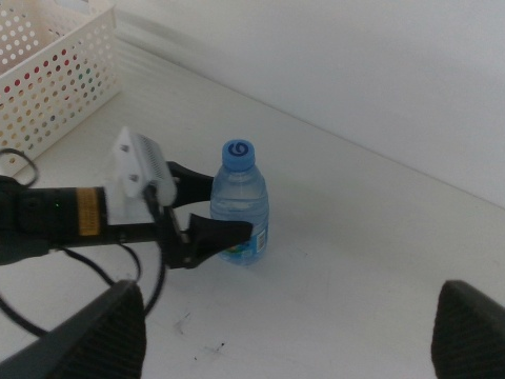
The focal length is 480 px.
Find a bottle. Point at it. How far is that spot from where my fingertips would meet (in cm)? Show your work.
Where the fingertips would meet: at (290, 315), depth ≈ 11.9 cm
Bottle: at (239, 198), depth ≈ 46.8 cm
Forward = object depth - fingertip depth = 46.8 - 11.9 = 34.9 cm
Right of the fingertips ≈ -3.1 cm
Down from the fingertips ≈ -2.2 cm
Straight-line distance = sqrt(forward^2 + right^2 + down^2) = sqrt(34.9^2 + (-3.1)^2 + (-2.2)^2) = 35.1 cm
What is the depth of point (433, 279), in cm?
57.1
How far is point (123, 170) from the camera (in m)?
0.414
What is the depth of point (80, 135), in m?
0.693
